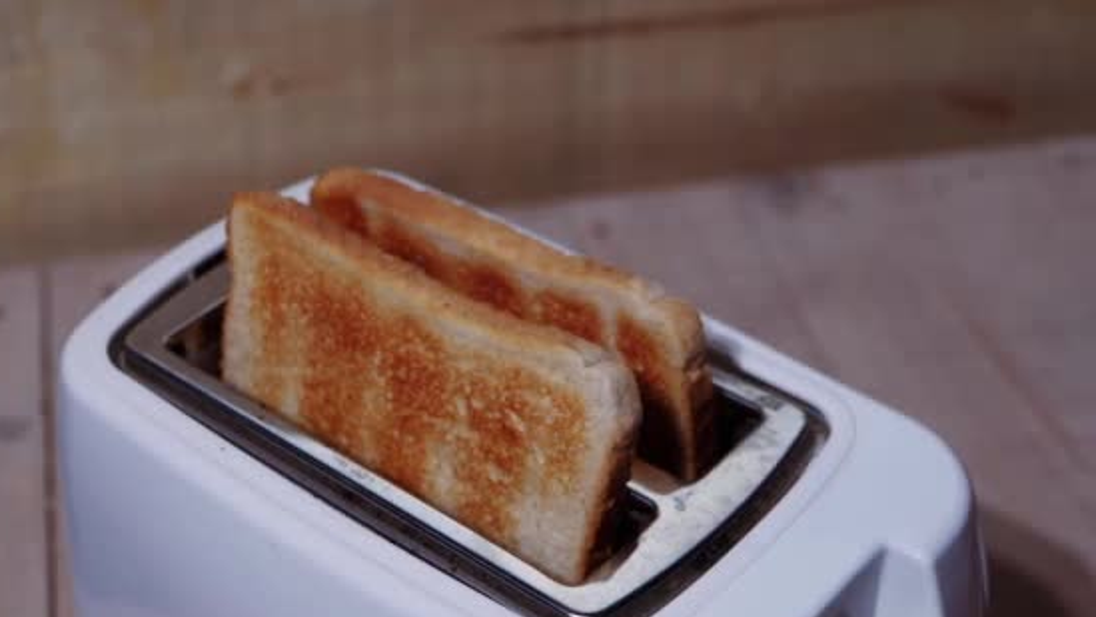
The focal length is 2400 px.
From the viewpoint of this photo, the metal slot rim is 563 millimetres away.
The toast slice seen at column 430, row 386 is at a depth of 593 millimetres.
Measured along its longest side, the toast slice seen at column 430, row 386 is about 115 millimetres.
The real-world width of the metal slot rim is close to 73 millimetres.
